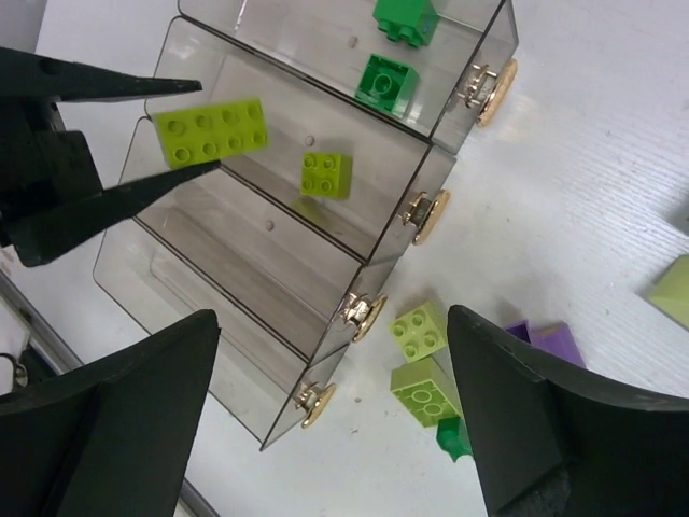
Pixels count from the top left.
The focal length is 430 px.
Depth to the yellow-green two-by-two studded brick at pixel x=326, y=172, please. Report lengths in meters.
0.305 m
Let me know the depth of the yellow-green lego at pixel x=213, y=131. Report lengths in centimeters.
25.4 cm
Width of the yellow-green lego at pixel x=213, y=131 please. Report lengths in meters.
0.031 m
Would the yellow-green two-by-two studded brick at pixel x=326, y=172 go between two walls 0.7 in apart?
no
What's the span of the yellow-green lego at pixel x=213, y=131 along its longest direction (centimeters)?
6.5 cm
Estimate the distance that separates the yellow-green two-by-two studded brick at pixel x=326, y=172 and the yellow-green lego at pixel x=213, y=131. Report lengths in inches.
3.3 in
